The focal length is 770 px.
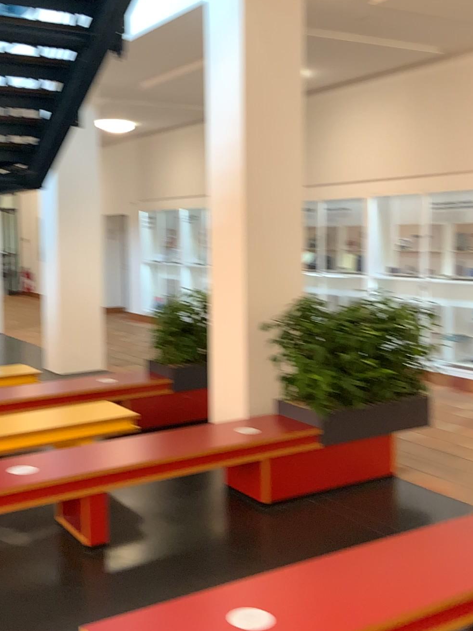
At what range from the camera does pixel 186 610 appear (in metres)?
2.65

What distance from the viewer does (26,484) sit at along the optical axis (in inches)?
161

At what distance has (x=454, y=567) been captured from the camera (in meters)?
2.97

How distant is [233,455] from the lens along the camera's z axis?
460 centimetres

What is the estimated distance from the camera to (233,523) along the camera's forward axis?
15.4ft

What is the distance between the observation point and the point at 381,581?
9.36 feet

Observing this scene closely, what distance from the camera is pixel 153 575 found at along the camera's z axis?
12.9ft

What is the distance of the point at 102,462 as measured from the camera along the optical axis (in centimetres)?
439

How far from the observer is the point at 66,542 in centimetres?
434
